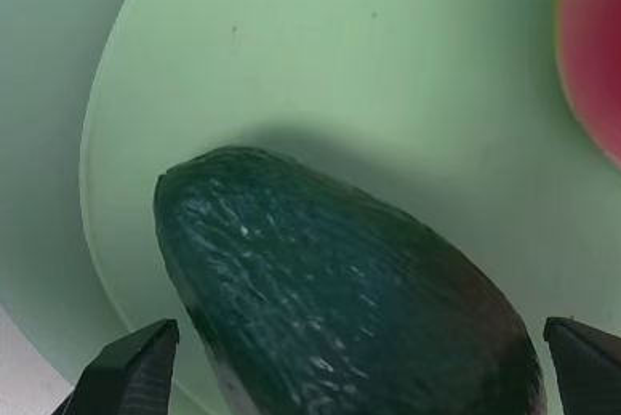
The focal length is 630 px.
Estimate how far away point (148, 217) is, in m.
0.150
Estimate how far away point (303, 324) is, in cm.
10.6
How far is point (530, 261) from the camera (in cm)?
16.3
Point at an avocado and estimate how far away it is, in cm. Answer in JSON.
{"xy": [344, 390], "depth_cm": 10.3}
